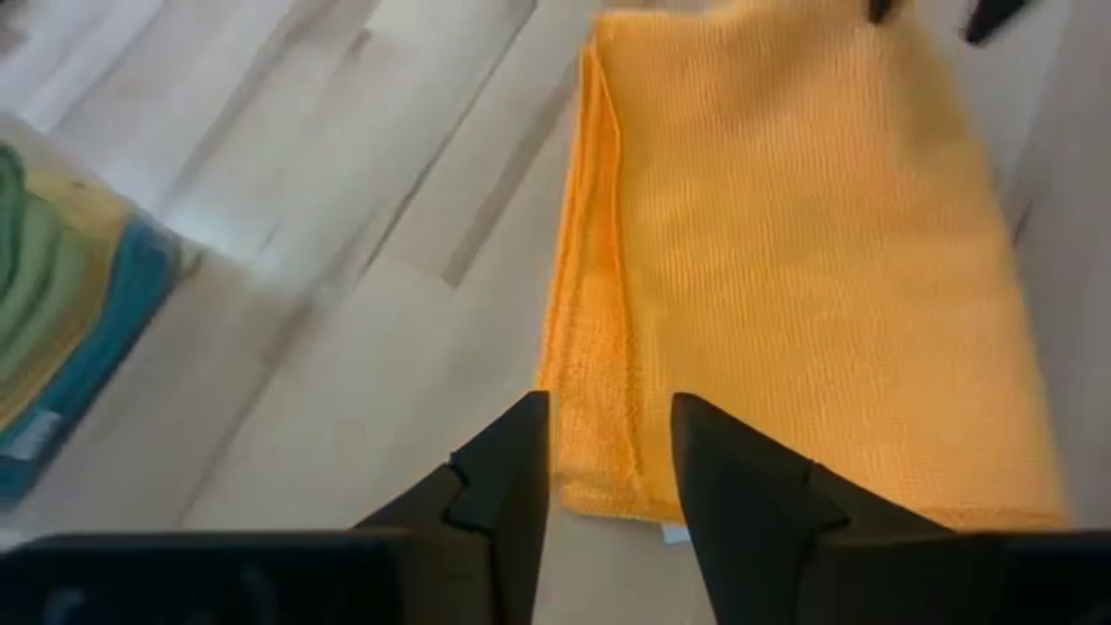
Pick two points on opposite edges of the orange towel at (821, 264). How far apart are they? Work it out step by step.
True size ≈ 15.5 cm
Edge pixels: (558, 264), (1012, 264)
Size in pixels = 1012 - 558 = 454 px
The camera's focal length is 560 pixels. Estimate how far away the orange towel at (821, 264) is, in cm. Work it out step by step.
Distance from the camera = focal length * true size / size in pixels = 560 * 15.5 / 454 = 19.1 cm
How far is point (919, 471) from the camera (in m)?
0.170
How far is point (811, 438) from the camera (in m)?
0.180
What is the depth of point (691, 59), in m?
0.211
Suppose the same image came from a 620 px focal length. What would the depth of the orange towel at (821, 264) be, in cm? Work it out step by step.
Distance from the camera = focal length * true size / size in pixels = 620 * 15.5 / 454 = 21.2 cm
